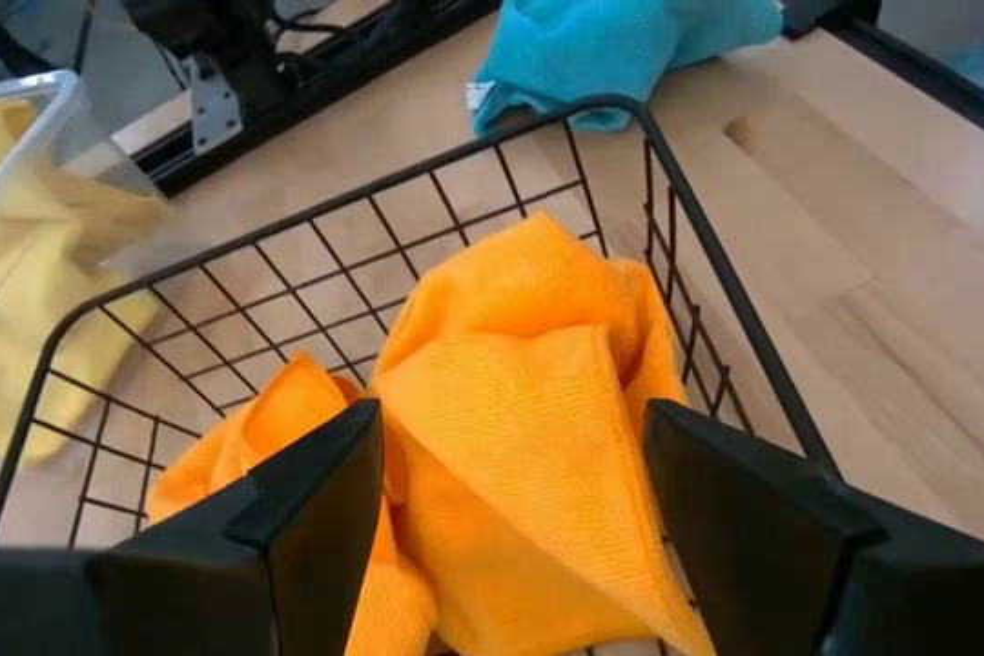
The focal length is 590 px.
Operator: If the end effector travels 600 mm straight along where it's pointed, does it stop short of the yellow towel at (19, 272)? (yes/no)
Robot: No.
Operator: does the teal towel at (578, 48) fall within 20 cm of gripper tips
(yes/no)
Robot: No.
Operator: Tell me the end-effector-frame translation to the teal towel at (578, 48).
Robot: Right: 5.7 cm / up: 9.6 cm / forward: 29.1 cm.
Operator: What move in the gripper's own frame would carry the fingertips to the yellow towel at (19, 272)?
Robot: Left: 29.5 cm / down: 3.5 cm / forward: 26.6 cm.
